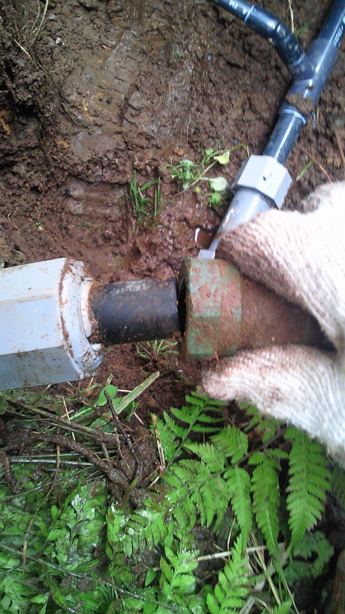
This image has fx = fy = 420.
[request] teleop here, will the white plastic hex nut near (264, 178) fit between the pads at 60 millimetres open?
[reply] Yep
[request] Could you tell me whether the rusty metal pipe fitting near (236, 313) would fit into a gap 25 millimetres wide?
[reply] Nope
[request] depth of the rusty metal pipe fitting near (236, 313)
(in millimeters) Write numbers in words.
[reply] Two hundred twenty-eight millimetres
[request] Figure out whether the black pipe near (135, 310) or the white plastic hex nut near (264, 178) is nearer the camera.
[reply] The black pipe
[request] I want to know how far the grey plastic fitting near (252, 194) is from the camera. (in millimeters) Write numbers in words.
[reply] Three hundred forty-nine millimetres
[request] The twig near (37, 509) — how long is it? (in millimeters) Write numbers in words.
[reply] Ninety-four millimetres
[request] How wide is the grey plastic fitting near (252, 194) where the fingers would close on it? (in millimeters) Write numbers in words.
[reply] Forty-four millimetres
